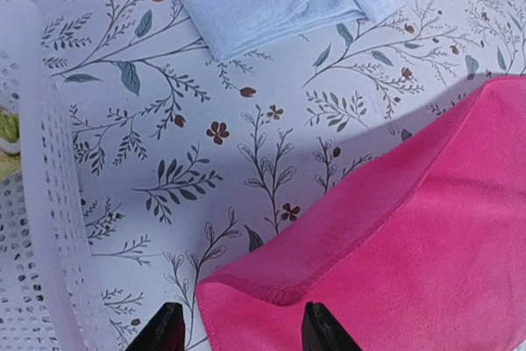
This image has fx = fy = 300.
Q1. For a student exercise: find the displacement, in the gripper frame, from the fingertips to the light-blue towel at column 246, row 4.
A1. 0.2 centimeters right, 10.9 centimeters up, 18.2 centimeters forward

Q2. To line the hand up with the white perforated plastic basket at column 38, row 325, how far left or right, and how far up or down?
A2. 17.8 centimeters left, 12.0 centimeters down

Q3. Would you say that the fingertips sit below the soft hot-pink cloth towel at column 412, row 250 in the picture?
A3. yes

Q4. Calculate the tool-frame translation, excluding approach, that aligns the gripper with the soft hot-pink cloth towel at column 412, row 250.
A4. 13.0 centimeters right, 5.8 centimeters down

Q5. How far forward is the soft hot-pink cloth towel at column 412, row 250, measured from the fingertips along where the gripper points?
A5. about 9.0 centimeters

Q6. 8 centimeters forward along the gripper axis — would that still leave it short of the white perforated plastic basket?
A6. no

